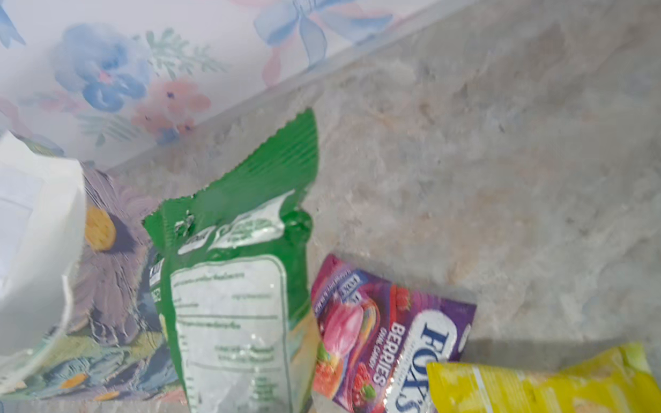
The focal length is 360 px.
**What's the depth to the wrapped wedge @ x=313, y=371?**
I don't see the wrapped wedge anywhere in the frame.

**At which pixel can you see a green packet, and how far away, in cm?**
x=237, y=309, 6.8 centimeters

